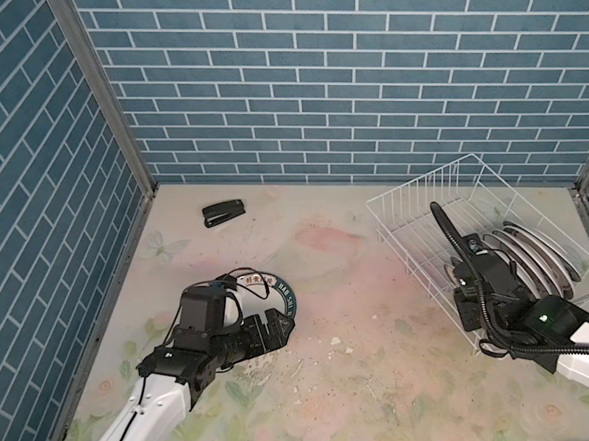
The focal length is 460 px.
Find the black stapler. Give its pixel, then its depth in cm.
(213, 214), 113.0 cm
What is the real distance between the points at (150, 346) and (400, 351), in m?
0.51
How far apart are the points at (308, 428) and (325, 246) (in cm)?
42.8
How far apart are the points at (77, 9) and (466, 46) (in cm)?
78.3
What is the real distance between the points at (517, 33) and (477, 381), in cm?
71.2
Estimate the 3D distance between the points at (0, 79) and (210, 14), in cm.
38.3
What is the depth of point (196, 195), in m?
1.23
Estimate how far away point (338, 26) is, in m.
0.93
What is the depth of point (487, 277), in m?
0.58
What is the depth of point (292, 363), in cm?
92.0
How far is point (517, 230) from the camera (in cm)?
93.3
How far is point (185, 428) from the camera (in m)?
0.84
